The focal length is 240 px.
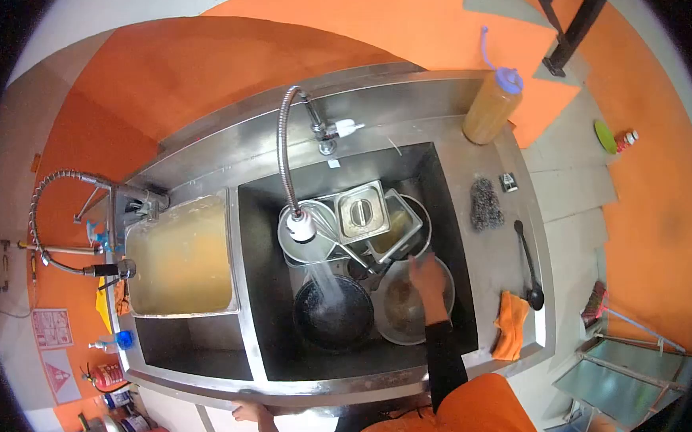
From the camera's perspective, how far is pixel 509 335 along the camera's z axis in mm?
394

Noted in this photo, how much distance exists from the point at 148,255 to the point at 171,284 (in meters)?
0.146

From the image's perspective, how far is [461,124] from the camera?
0.535m

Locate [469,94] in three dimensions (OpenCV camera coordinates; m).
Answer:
(0.318, -0.324, 0.519)

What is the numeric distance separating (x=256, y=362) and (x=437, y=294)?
0.445 meters

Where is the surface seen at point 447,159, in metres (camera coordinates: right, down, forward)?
(0.244, -0.138, 0.539)

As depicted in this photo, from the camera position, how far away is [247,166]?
594mm

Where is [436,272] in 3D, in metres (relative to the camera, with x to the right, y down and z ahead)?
(0.192, 0.118, 0.477)

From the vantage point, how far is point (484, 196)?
1.544 feet

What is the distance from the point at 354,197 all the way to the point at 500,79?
21.41 inches

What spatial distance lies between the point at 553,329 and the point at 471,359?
24.5 cm

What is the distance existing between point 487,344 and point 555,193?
3.523 ft

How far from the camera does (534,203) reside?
0.452 m

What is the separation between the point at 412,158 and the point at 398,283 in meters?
0.387

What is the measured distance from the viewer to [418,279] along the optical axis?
461 mm

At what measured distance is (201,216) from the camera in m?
0.775

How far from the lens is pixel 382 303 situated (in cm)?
72.0

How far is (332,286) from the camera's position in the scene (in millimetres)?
734
